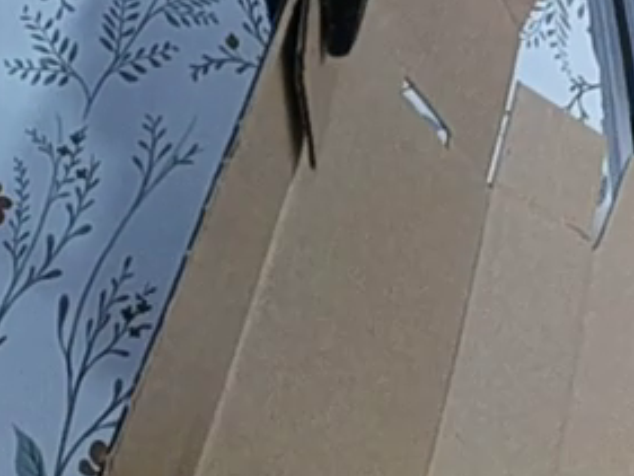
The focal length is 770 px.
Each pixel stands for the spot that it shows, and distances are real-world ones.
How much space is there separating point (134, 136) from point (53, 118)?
28mm

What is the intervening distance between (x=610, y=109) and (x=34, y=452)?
0.289 metres

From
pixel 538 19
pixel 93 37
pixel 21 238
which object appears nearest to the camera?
pixel 21 238

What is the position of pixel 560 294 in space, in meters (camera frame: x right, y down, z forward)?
(0.096, 0.024, 0.295)

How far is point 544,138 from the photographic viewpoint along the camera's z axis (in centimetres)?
32.4

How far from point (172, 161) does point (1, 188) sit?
59 millimetres

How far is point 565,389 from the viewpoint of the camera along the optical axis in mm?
276

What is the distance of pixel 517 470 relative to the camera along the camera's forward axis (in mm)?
253

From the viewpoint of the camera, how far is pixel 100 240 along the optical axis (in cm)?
23.6

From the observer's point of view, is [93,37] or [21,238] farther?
[93,37]

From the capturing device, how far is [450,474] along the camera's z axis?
0.243 m

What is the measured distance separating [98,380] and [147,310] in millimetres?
27

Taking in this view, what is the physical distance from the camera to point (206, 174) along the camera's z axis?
0.259 m

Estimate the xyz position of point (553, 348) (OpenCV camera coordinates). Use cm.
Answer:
(8.9, 4.3, 28.2)

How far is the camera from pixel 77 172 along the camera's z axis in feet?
0.790

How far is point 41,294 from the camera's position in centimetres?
22.3

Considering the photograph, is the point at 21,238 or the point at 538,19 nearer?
the point at 21,238

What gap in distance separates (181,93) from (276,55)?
6.24 inches

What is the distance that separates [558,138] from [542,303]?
81 mm

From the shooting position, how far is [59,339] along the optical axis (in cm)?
22.0

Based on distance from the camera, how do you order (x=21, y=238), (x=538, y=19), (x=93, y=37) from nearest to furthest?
(x=21, y=238)
(x=93, y=37)
(x=538, y=19)

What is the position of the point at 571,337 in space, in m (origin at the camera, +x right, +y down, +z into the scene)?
(0.099, 0.040, 0.288)
